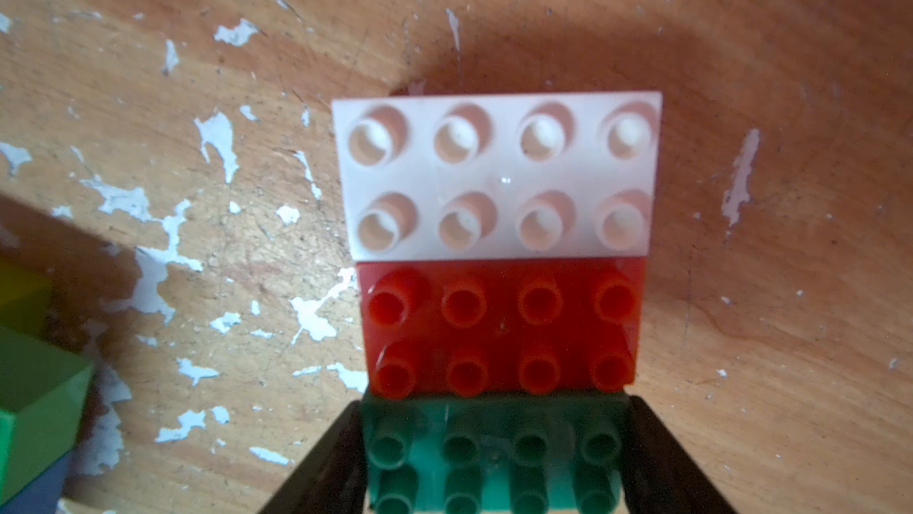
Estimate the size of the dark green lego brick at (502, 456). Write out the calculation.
Physical size ≈ 5.6 cm
Edge pixels: (368, 458), (619, 456)
Size in the image = √((619 - 368)² + (458 - 456)²) = 251 px
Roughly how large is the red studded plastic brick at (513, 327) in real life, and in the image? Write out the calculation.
Physical size ≈ 6.2 cm
Edge pixels: (363, 330), (638, 325)
Size in the image = √((638 - 363)² + (330 - 325)²) = 275 px
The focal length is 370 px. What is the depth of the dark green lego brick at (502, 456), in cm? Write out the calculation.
Distance = focal length × physical size / size in the image = 370 × 5.6 / 251 = 8.3 cm
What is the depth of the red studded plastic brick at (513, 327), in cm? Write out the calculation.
Distance = focal length × physical size / size in the image = 370 × 6.2 / 275 = 8.3 cm
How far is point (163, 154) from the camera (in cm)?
10.2
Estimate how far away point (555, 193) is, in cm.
7.7
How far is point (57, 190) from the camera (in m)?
0.104
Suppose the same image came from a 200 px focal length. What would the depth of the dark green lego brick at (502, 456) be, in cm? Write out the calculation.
Distance = focal length × physical size / size in the image = 200 × 5.6 / 251 = 4.5 cm
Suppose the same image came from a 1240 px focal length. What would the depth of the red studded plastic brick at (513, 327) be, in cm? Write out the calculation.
Distance = focal length × physical size / size in the image = 1240 × 6.2 / 275 = 28.0 cm
